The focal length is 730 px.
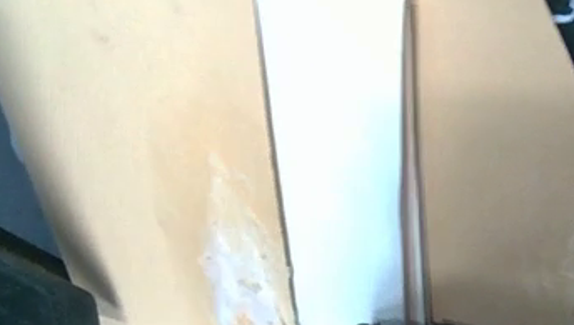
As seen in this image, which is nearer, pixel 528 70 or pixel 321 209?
pixel 528 70

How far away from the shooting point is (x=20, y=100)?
7.81 inches

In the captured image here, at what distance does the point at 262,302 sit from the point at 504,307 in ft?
0.20

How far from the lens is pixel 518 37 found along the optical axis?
0.11 meters

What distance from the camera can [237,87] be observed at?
15.2cm

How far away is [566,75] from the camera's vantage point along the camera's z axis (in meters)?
0.11

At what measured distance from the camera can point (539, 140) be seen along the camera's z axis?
0.12 metres

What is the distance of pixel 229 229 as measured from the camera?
0.17 metres

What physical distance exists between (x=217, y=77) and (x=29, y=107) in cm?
6.5

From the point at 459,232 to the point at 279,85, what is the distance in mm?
45

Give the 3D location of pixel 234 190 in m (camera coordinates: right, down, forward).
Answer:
(-0.011, 0.007, 0.164)

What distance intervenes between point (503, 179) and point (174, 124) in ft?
0.25

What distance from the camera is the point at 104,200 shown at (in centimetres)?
19.5

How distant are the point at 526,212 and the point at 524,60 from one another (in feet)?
0.09

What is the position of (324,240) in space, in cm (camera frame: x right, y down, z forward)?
(0.8, 1.7, 15.3)

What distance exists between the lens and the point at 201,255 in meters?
0.18

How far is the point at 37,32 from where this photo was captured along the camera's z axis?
0.18 metres

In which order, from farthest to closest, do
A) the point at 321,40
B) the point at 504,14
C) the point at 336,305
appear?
the point at 336,305 > the point at 321,40 > the point at 504,14

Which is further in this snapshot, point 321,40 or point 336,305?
point 336,305

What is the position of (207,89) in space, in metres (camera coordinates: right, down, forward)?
(-0.015, -0.015, 0.158)

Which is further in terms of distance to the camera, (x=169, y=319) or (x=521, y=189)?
(x=169, y=319)

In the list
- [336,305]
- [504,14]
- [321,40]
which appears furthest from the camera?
[336,305]

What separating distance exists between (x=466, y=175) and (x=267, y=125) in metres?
0.04
